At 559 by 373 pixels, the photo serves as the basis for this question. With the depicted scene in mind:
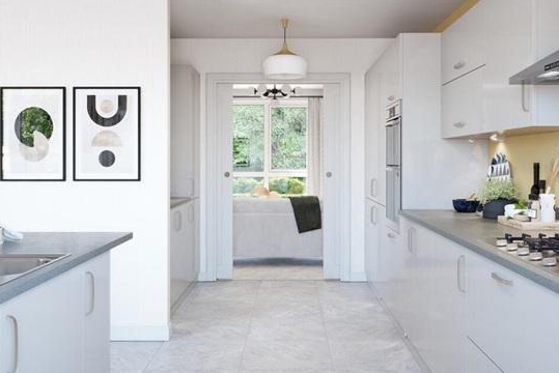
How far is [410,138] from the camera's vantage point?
3889 millimetres

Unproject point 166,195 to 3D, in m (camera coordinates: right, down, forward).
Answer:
(-0.77, 0.06, 3.82)

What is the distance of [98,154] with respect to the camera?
381 centimetres

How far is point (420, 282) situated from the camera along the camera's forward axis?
3100mm

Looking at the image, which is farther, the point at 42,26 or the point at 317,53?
the point at 317,53

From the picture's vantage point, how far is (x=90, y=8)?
3.75 meters

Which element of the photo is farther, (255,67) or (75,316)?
(255,67)

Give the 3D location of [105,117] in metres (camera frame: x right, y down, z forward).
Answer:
(-1.18, -0.47, 3.78)

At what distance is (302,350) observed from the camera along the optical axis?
11.4ft

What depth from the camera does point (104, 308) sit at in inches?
85.7

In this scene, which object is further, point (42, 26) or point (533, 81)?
point (42, 26)

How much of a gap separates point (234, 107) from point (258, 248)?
13.1 ft

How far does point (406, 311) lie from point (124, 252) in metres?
1.90

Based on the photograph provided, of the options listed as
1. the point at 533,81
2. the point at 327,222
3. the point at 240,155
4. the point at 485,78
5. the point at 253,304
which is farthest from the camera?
the point at 240,155

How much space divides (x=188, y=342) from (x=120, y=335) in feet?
1.56

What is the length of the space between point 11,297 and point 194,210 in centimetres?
388

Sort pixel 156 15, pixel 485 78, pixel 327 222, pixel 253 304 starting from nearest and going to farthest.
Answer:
pixel 485 78, pixel 156 15, pixel 253 304, pixel 327 222

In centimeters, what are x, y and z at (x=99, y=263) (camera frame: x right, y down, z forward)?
(-68, 29, 210)

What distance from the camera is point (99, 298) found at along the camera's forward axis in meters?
2.11

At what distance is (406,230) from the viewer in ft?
11.6

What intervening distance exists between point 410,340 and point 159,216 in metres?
1.83

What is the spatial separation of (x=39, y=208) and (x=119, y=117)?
0.83 metres

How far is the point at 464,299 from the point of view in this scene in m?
2.32
